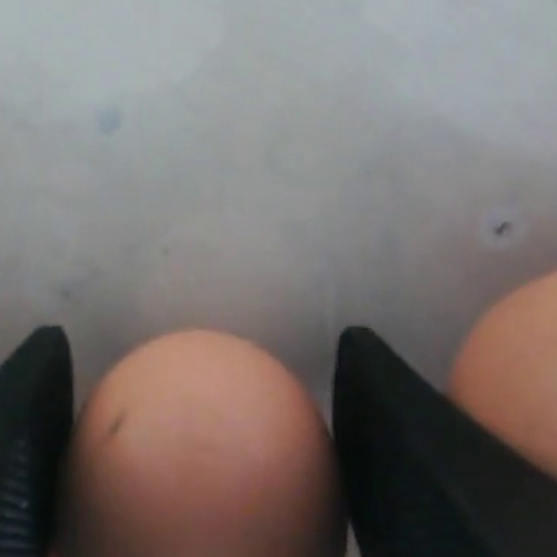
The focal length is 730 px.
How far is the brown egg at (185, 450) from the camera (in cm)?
9.7
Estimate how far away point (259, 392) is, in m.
0.097
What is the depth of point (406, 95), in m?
0.112
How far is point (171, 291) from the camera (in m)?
0.127
